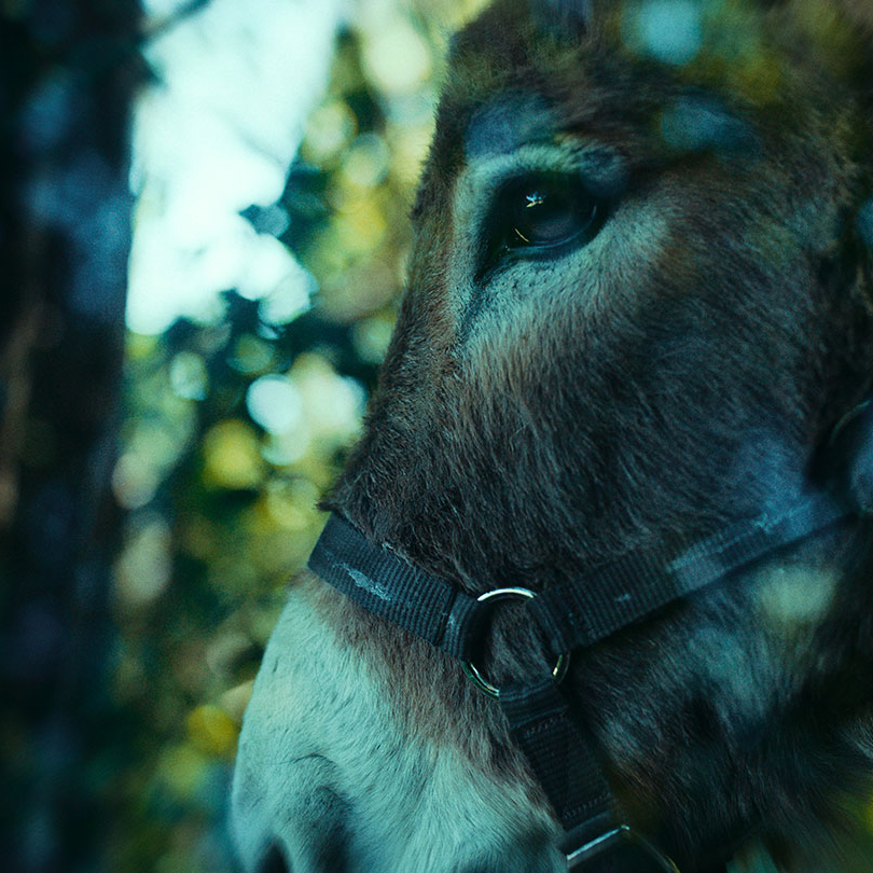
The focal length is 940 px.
Ignore everything else; how wide is the metal ring on halter seen at x=476, y=670?
1) 1.7 in
2) 1.2 in
1)
Give me the depth of the halter nose band.
1) 26.5 in
2) 15.0 in
2)
Estimate the true distance between the halter nose band seen at x=565, y=635 and the metal ring on halter seen at x=476, y=670.
1) 2.6 in
2) 1.6 in
2)
